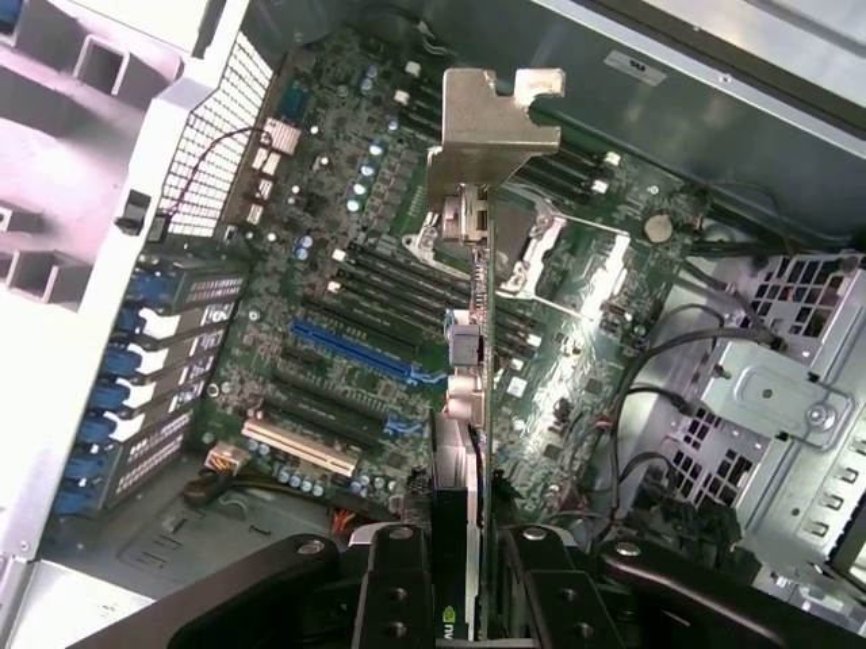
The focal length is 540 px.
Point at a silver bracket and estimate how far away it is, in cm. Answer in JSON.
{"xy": [759, 388], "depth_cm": 31.2}
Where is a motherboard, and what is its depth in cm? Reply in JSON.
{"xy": [326, 386], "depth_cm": 39.2}
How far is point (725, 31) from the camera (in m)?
0.372
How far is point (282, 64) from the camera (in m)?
0.334
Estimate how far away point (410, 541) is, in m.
0.103
